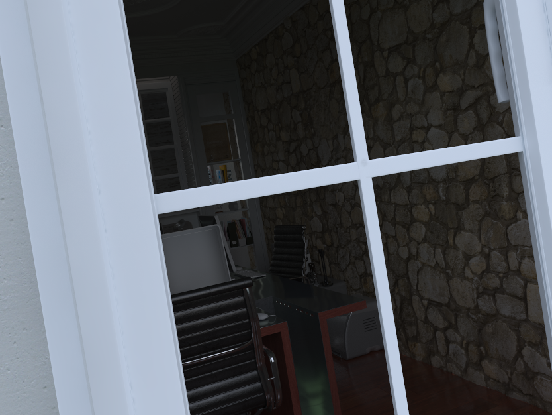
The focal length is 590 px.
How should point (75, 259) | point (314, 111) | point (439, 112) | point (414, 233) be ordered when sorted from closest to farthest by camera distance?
1. point (75, 259)
2. point (439, 112)
3. point (414, 233)
4. point (314, 111)

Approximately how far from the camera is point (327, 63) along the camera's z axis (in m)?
4.57

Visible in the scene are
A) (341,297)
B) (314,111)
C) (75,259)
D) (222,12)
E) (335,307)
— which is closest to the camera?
(75,259)

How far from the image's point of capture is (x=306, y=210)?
543 centimetres

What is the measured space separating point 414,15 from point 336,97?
1.17m

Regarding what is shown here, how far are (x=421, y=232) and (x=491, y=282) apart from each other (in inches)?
25.7

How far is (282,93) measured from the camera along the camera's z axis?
18.0 feet

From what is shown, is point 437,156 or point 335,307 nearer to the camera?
point 437,156

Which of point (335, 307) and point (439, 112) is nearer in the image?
point (335, 307)

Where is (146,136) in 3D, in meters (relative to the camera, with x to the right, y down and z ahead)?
(-1.43, -0.78, 6.53)

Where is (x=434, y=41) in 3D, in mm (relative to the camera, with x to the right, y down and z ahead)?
(921, -963, 3335)

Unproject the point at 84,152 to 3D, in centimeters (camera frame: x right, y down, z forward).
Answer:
(-19, -5, 59)

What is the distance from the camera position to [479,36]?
2.98 metres

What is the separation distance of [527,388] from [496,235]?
32.4 inches

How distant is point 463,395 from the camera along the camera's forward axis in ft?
11.1

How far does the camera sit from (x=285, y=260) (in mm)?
4610

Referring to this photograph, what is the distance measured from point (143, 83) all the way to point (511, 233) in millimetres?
4688

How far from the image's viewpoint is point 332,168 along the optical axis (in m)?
0.73

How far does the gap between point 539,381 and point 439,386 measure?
2.26ft

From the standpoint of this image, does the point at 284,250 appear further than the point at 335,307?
Yes

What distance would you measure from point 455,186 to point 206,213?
350 centimetres

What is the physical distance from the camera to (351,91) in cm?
74

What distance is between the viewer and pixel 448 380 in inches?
144
